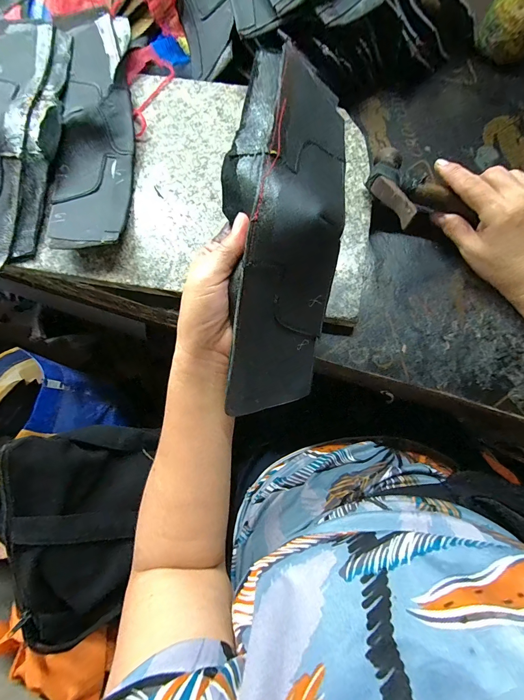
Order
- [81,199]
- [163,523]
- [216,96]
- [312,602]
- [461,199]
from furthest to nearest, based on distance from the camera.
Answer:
[216,96] → [81,199] → [461,199] → [163,523] → [312,602]

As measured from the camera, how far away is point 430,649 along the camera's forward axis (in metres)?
0.184

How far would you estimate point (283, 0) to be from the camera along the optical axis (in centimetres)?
30.3

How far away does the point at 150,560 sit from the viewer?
0.863ft

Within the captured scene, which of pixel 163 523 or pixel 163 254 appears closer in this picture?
pixel 163 523

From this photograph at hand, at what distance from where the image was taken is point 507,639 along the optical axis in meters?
0.167

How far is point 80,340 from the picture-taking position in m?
1.011

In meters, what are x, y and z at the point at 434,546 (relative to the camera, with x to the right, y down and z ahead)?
(0.130, 0.148, 0.229)

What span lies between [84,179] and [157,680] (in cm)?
42.7

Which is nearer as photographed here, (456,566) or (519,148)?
(456,566)

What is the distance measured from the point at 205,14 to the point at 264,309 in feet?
1.373

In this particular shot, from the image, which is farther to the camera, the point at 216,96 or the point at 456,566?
the point at 216,96

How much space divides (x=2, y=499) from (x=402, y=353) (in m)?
0.438

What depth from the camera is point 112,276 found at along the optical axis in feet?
1.041

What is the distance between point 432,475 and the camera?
0.337 metres

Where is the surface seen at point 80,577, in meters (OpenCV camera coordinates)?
(-0.200, 0.250, 0.334)

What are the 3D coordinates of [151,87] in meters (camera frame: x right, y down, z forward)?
(-0.135, -0.319, 0.370)

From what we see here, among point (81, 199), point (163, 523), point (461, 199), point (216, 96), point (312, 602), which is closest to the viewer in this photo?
point (312, 602)

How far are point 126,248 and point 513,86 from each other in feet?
1.638

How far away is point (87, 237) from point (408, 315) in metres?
0.335

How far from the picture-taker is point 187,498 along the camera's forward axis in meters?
0.260

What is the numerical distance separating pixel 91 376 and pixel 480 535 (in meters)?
1.027

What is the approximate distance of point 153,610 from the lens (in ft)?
0.695
